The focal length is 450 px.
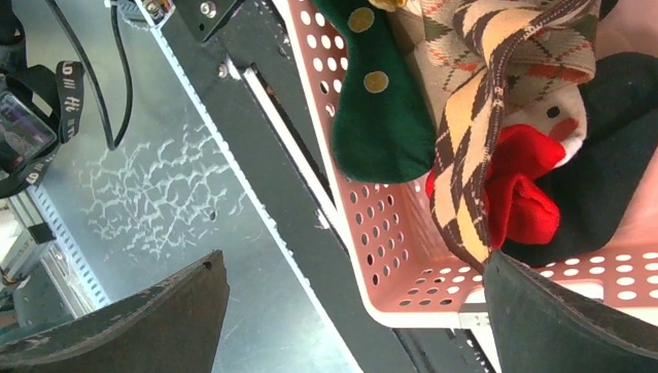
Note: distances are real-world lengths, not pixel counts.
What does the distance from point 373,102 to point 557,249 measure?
156 mm

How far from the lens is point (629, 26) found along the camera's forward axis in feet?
0.813

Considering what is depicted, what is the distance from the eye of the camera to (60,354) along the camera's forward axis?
6.9cm

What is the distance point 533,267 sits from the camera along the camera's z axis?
0.285 meters

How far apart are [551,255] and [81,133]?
1.787ft

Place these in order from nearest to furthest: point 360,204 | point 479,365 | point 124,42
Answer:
point 360,204 → point 479,365 → point 124,42

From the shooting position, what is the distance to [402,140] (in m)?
0.305

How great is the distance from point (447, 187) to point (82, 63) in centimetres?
45.5

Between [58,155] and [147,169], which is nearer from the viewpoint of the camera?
[147,169]

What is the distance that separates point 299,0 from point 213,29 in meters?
0.152

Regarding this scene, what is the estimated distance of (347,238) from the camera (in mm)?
293

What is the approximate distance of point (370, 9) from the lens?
0.302m

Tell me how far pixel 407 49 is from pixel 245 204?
8.74 inches

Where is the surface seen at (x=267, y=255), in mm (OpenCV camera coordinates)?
(-61, 69, 450)

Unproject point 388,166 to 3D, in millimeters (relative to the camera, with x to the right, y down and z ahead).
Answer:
(41, -13, 299)

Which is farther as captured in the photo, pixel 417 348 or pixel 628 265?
pixel 417 348

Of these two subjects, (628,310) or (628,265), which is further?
(628,265)

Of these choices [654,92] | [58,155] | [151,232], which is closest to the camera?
[654,92]

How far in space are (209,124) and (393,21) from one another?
0.713 ft

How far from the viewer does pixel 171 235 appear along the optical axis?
1.715 feet

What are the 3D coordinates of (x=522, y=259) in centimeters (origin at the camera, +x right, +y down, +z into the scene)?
(13.0, 4.9, 28.7)

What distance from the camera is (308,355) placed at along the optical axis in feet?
1.486

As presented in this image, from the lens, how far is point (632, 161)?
24.8cm
